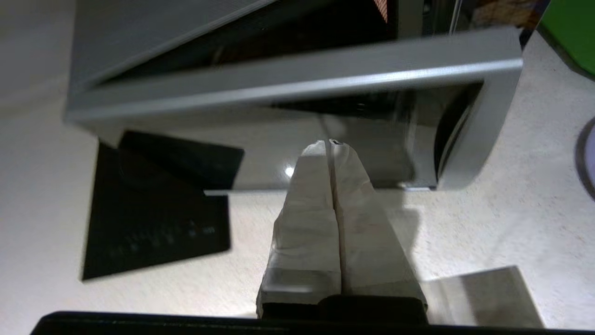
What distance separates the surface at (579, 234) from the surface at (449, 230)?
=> 14.2 centimeters
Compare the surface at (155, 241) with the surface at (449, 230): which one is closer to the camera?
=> The surface at (449, 230)
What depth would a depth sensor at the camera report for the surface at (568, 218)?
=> 36.0 centimeters
